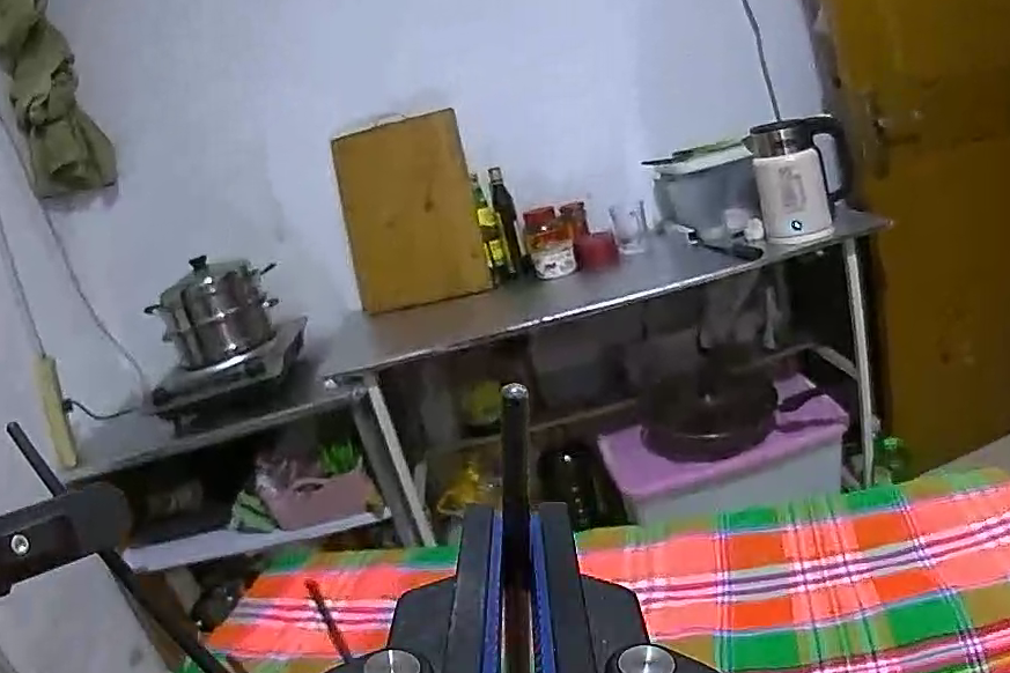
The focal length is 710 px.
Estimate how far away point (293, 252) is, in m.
1.72
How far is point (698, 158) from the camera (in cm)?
149.9
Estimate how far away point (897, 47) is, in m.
1.32
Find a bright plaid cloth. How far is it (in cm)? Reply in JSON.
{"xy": [933, 596], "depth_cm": 41.7}
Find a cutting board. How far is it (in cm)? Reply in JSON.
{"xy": [406, 194], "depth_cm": 165.5}
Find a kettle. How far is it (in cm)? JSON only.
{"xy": [798, 199], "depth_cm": 130.5}
